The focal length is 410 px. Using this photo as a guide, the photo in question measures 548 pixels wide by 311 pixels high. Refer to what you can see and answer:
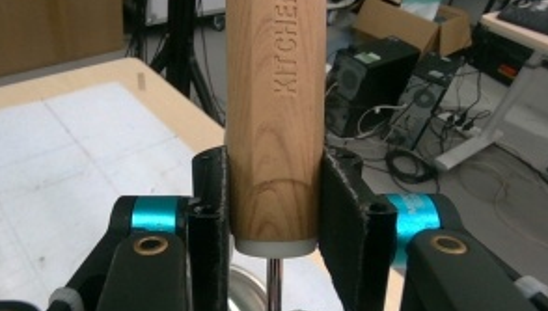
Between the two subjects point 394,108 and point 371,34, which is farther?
point 371,34

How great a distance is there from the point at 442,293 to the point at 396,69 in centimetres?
179.5

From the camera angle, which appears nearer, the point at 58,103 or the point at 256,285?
the point at 256,285

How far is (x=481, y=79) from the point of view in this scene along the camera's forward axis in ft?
8.72

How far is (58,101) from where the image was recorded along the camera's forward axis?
0.62m

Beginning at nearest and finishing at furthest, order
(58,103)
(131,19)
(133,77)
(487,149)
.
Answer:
(58,103) → (133,77) → (487,149) → (131,19)

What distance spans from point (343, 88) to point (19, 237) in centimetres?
149.9

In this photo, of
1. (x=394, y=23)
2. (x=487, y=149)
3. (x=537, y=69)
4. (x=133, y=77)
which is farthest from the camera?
(x=394, y=23)

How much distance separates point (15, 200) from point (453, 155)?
1.68m

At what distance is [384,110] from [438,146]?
0.33m

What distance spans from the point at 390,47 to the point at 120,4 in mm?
1306

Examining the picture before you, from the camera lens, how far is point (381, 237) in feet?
0.25

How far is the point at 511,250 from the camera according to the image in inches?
58.95

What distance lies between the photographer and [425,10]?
2631 millimetres

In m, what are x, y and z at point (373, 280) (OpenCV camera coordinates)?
(0.019, 0.024, 0.080)

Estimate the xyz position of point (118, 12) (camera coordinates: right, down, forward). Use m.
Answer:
(-0.786, -0.725, 1.981)

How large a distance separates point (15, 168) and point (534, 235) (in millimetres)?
1710

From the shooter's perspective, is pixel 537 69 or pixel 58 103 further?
pixel 537 69

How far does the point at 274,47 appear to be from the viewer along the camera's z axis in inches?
3.81

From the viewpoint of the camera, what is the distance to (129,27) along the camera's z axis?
217.6cm

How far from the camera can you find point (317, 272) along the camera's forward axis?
1.469ft

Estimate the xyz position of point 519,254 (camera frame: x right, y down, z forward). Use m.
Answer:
(0.844, 0.345, 1.488)

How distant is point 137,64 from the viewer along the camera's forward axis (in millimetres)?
794
